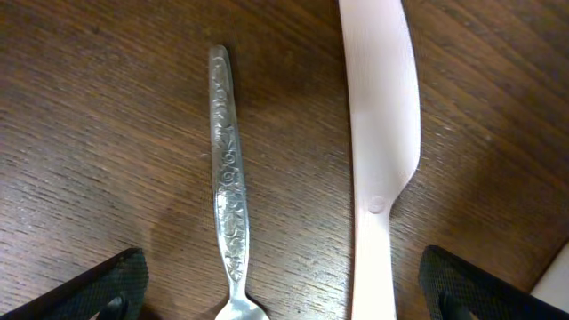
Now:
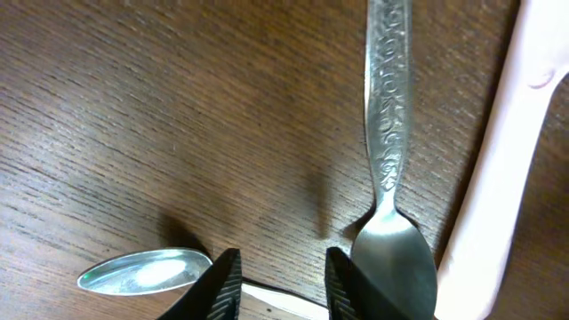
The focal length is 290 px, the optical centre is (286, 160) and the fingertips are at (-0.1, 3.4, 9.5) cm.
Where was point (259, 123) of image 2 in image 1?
[181, 249]
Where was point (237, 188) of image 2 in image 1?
[169, 300]
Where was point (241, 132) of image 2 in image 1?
[168, 256]
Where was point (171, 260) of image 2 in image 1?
out of view
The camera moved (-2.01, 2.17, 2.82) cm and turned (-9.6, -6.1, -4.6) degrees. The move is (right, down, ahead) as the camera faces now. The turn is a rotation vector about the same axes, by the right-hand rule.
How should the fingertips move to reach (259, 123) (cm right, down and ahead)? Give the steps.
Same point in image 1: (181, 249)
Lens distortion: small
With the camera's turn undone = (181, 249) rotated by (9.6, 6.1, 4.6) degrees = (213, 189)
Parallax in y = 189 - 123 = 66 px
Pixels from centre = 189 - 160 = 29 px
Depth = (focal length * move down - pixels from centre * move ahead) / parallax = (290 * 2.17 - 29 * 2.82) / 66 = (629.3 - 81.78) / 66 = 547.52 / 66 = 8.3 cm
Right of the camera = (x - centre x) * depth / focal length = (259 - 286) * 8.3 / 290 = -0.8 cm
Down from the camera = (y - centre y) * depth / focal length = (123 - 160) * 8.3 / 290 = -1.1 cm
From the fingertips = (right, down, depth) - fingertips = (-0.8, -1.1, 8.3) - (-0.1, 3.4, 9.5) = (-0.7, -4.5, -1.2) cm
Would the fingertips close on that exact spot? no
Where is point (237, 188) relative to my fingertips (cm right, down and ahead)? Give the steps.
Same point in image 1: (169, 300)
Lens distortion: small
With the camera's turn undone = (169, 300) rotated by (9.6, 6.1, 4.6) degrees = (201, 233)
Parallax in y = 233 - 188 = 45 px
Pixels from centre = 233 - 160 = 73 px
Depth = (focal length * move down - pixels from centre * move ahead) / parallax = (290 * 2.17 - 73 * 2.82) / 45 = (629.3 - 205.86) / 45 = 423.44 / 45 = 9.4 cm
Right of the camera = (x - centre x) * depth / focal length = (237 - 286) * 9.4 / 290 = -1.6 cm
Down from the camera = (y - centre y) * depth / focal length = (188 - 160) * 9.4 / 290 = 0.9 cm
From the fingertips = (right, down, depth) - fingertips = (-1.6, 0.9, 9.4) - (-0.1, 3.4, 9.5) = (-1.5, -2.5, -0.1) cm
Would the fingertips close on that exact spot? no
